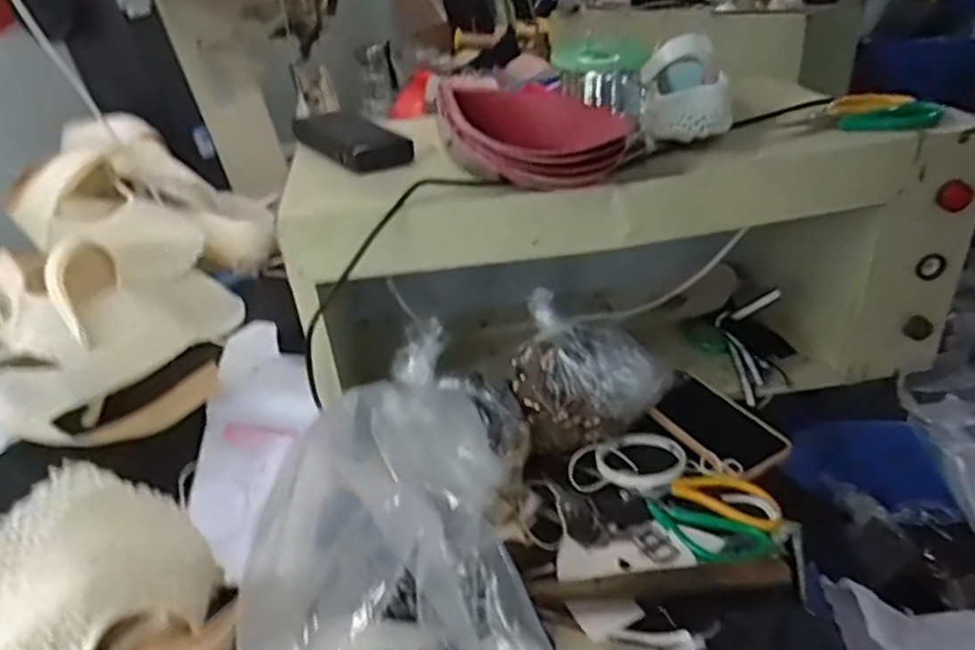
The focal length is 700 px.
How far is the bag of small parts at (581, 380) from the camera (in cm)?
71.7
